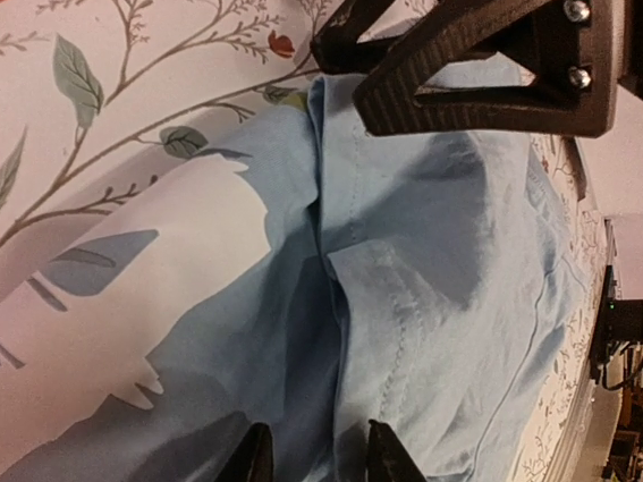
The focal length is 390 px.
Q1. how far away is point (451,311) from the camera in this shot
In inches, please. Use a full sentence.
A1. The camera is separated from point (451,311) by 4.3 in.

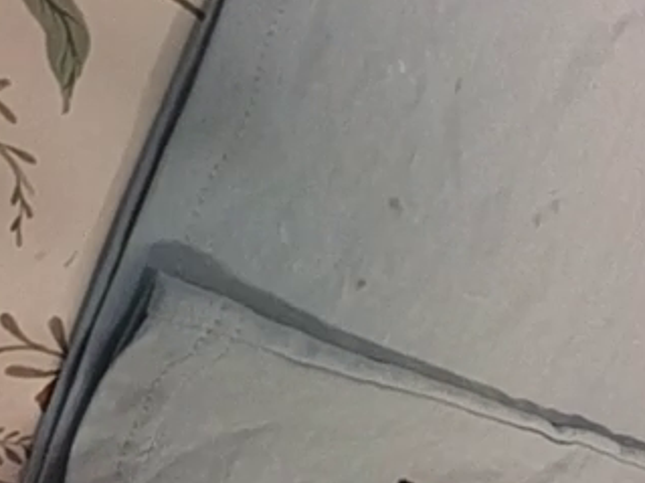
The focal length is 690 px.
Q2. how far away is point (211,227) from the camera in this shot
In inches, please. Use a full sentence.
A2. The camera is separated from point (211,227) by 5.8 in.

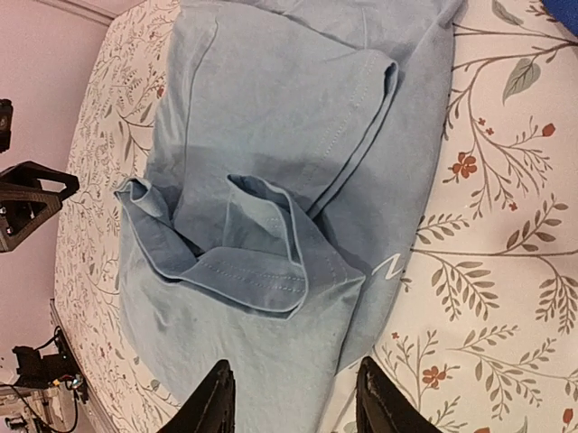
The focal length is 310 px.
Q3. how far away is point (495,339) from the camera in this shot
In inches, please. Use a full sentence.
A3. The camera is separated from point (495,339) by 4.8 in.

